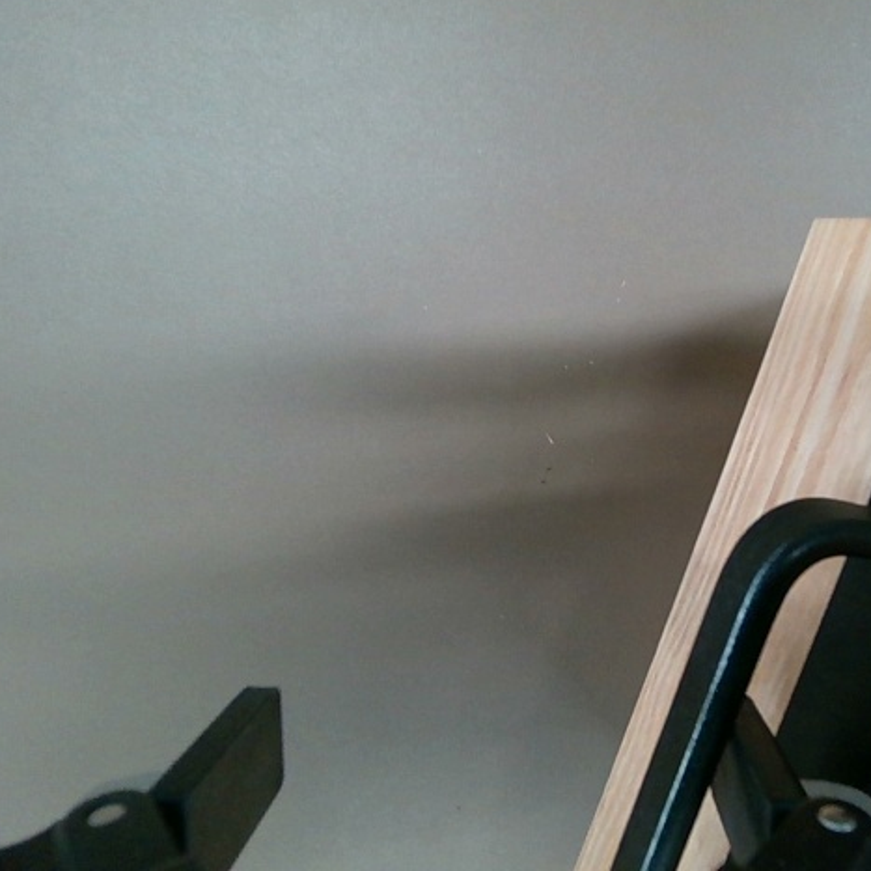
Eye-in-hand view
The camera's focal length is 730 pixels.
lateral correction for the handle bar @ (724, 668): Right.
